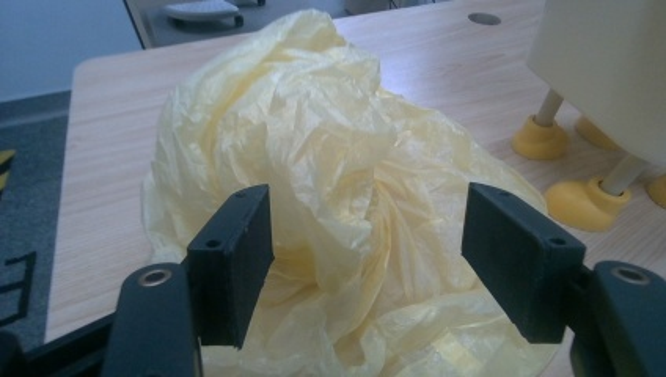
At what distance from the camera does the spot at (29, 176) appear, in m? approximately 1.070 metres
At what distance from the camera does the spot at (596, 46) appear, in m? approximately 0.196 metres
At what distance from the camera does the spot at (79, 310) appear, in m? approximately 0.196 metres
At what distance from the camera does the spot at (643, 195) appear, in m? approximately 0.269 metres
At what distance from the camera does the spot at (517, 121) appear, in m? approximately 0.332 metres
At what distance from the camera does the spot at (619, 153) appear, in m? approximately 0.303 metres
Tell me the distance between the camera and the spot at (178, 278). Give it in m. approximately 0.063 metres
